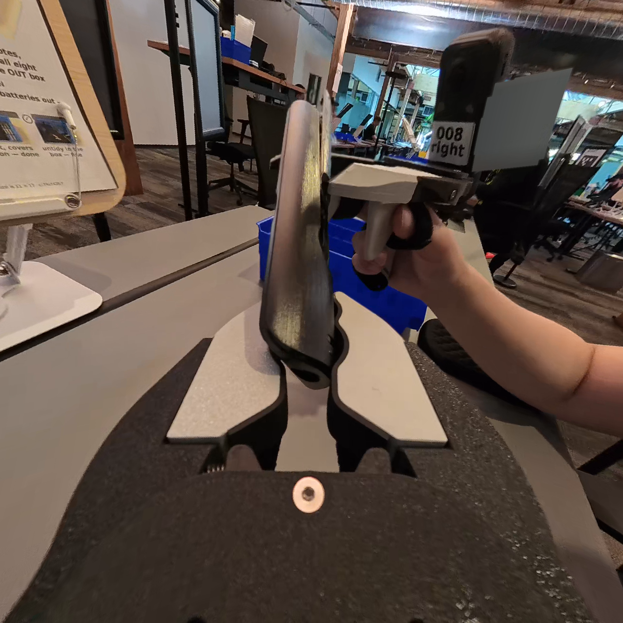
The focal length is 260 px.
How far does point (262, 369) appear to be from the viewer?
3.21 inches

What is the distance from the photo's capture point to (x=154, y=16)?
3.76m

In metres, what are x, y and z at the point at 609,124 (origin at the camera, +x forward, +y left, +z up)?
(4.604, -5.244, 3.295)

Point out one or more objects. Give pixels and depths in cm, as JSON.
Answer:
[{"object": "desk", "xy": [152, 303], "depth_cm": 36.6}, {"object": "sign board", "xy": [50, 111], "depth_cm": 24.5}]

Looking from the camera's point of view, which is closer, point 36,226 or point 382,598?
point 382,598

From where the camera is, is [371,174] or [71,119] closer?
[371,174]

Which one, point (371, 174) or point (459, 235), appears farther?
point (459, 235)

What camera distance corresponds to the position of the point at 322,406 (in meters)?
0.29

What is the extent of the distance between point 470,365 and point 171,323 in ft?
1.35

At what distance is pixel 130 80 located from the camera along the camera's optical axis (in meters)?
3.76

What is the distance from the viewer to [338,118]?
4.25m

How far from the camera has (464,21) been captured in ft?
14.11

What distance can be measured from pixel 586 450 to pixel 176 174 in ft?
15.14

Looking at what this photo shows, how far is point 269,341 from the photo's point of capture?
7.7 cm

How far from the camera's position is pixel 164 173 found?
3464 millimetres

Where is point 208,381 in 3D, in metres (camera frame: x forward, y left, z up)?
(0.077, 0.030, -0.021)

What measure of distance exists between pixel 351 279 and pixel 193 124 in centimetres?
566.9

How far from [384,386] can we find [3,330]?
1.322ft
